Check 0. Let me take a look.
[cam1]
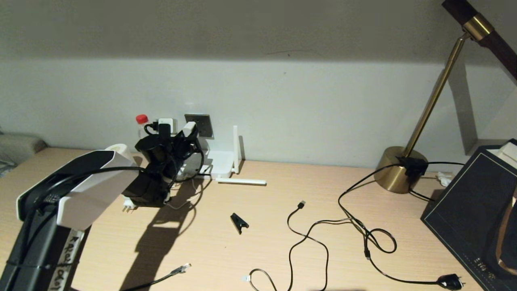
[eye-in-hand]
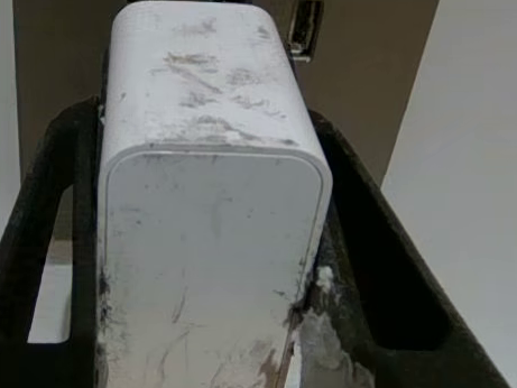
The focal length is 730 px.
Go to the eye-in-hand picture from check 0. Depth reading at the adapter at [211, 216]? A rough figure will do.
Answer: 10 centimetres
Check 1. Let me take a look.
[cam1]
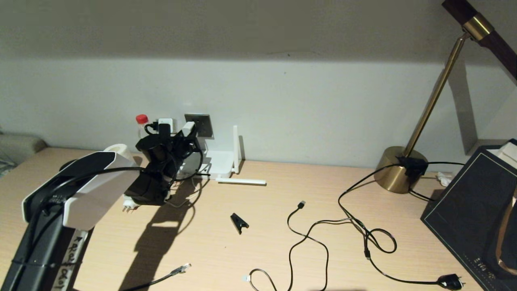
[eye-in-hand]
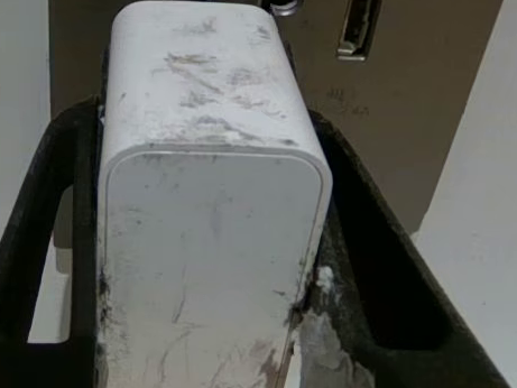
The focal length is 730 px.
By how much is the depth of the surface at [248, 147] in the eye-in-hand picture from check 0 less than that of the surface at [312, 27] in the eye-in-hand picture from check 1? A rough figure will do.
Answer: 5 centimetres
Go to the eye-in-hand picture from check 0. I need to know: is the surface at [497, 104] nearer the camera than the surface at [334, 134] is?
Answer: nope
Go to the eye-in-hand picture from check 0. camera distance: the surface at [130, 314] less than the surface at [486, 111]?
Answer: yep
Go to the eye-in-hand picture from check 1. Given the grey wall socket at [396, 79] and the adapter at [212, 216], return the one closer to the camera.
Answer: the adapter
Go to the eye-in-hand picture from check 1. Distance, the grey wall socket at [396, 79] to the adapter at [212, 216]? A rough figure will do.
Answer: 7 centimetres
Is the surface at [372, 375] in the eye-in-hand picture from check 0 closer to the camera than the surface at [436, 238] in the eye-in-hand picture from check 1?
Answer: yep
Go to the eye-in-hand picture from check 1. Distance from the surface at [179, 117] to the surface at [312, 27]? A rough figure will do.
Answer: 6 centimetres
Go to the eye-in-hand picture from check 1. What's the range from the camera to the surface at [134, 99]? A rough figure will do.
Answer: 10 centimetres
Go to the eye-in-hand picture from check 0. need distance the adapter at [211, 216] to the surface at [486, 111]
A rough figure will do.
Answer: 11 centimetres
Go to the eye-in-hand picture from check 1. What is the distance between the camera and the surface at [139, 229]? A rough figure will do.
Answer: 10 centimetres
